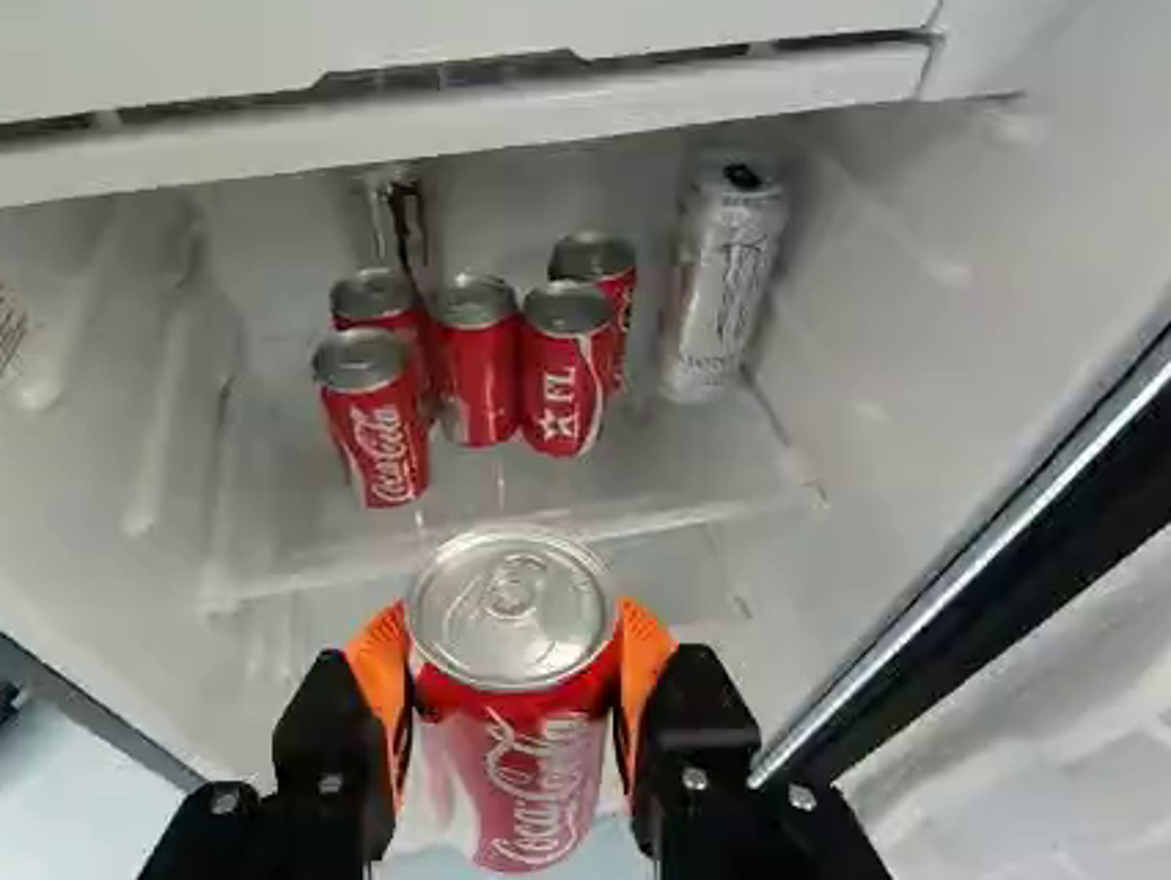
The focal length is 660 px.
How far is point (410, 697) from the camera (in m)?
0.167
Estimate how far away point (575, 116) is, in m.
0.226
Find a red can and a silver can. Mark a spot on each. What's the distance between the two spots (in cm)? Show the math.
Red can: at (366, 397), depth: about 35.2 cm
Silver can: at (735, 199), depth: about 35.8 cm
Gap across the image: about 22.8 cm
Depth gap = 35.8 - 35.2 = 0.6 cm
Total distance = sqrt(gap across the image^2 + depth gap^2) = sqrt(22.8^2 + 0.6^2) = 22.8 cm
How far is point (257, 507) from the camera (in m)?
0.491
